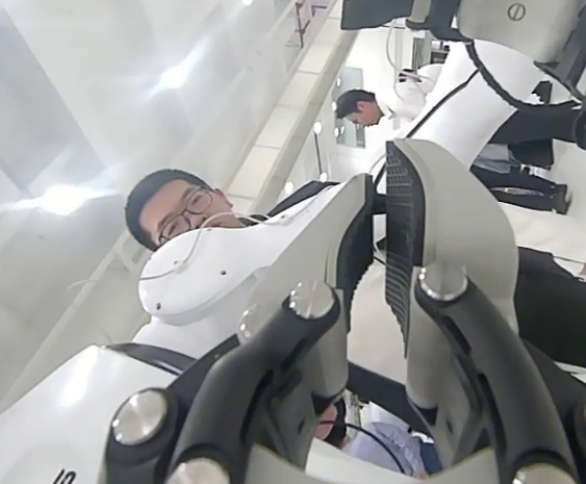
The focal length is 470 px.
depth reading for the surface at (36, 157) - 426 cm
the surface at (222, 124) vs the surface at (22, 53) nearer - the surface at (22, 53)
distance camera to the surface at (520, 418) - 7 cm
